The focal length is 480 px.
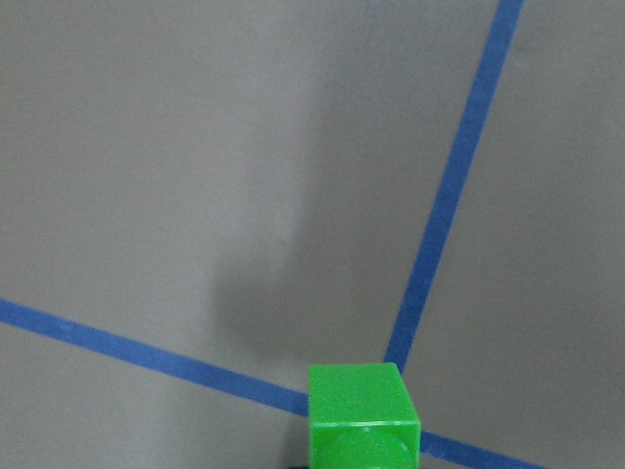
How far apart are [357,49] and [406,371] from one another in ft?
0.461

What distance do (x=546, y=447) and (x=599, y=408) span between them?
2.9 centimetres

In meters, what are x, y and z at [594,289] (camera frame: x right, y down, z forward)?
(0.123, 0.024, 0.207)

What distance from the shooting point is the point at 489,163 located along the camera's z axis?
20.4 centimetres

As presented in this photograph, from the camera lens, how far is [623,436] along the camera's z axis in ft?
0.688

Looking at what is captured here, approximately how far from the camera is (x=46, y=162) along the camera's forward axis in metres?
0.209

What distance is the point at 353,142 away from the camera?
20.5 cm

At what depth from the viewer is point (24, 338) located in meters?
0.214

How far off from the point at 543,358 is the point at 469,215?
0.071 m

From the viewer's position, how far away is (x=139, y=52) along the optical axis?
0.672ft

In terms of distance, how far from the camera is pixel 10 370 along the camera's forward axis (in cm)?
21.5

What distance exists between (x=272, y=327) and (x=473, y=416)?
0.319 ft

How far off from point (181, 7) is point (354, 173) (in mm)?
100

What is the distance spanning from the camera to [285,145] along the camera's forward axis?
206 millimetres

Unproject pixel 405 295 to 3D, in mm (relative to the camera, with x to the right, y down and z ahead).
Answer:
(40, 27, 209)

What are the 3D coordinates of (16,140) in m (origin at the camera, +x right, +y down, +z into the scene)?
(-0.127, -0.040, 0.209)

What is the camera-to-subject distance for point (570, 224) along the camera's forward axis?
0.205 metres

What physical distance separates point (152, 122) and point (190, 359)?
104mm
